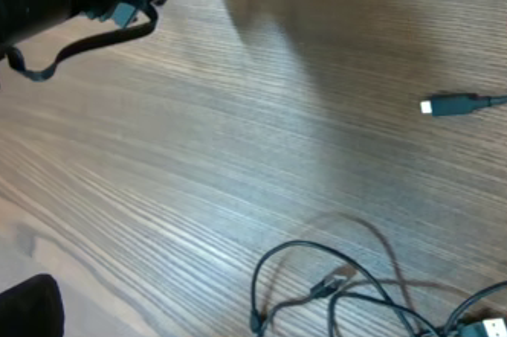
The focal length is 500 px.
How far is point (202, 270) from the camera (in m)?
0.43
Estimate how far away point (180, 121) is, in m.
0.42
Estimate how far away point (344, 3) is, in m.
0.32
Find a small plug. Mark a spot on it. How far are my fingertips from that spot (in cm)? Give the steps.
Where the fingertips would meet: pixel (303, 302), depth ≈ 9.5 cm
Small plug: pixel (451, 104), depth ≈ 28.8 cm
Ahead = object depth - fingertip depth = 28.8 - 9.5 = 19.3 cm
Right of the fingertips ≈ 8.5 cm
Down from the fingertips ≈ -4.5 cm
Distance = √(ahead² + right² + down²) = √(19.3² + 8.5² + (-4.5)²) = 21.6 cm
